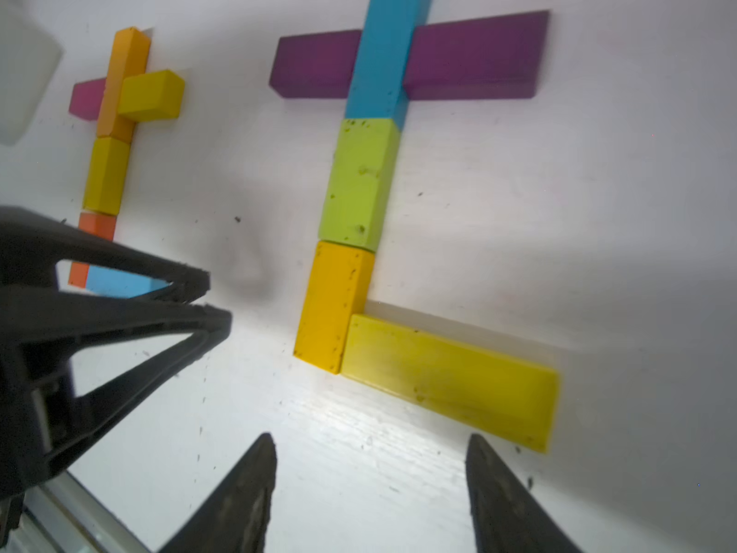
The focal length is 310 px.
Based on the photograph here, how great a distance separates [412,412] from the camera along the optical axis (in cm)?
15.1

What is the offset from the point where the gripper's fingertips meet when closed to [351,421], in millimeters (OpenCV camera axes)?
(-8, 21, 67)

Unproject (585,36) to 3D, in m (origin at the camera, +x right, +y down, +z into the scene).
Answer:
(0.094, -0.097, 0.135)

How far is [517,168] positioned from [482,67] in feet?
0.14

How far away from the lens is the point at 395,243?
0.529 feet

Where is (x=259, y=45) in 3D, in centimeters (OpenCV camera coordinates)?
(-7.7, -15.1, 21.5)

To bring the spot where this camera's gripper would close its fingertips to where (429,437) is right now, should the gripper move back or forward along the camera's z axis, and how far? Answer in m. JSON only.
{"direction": "forward", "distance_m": 0.051}

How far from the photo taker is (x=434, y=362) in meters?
0.14

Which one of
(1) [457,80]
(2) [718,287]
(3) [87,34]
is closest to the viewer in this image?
(2) [718,287]

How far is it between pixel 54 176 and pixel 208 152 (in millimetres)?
236

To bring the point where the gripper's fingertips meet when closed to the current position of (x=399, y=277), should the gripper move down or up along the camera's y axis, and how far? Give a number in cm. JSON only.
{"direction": "up", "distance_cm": 5.0}

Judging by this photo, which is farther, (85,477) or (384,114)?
(85,477)

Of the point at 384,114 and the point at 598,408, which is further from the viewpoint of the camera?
the point at 384,114

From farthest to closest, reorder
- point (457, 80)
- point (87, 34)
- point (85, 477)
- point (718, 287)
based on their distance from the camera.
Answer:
point (87, 34) → point (85, 477) → point (457, 80) → point (718, 287)

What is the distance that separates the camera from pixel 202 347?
5.76 inches

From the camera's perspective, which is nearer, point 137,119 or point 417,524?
point 417,524

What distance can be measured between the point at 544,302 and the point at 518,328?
1.5cm

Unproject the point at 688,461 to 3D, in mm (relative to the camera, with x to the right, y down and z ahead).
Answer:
(111, 60, 110)

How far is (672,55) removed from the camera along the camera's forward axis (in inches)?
4.81

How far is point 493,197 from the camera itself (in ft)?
0.47

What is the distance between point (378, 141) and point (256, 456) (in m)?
0.13

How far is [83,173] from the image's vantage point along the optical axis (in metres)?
0.30

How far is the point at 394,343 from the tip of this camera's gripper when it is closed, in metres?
0.05

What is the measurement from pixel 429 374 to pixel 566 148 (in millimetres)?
108

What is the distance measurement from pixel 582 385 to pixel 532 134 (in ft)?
0.33

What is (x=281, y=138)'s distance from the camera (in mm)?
198

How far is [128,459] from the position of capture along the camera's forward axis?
0.23m
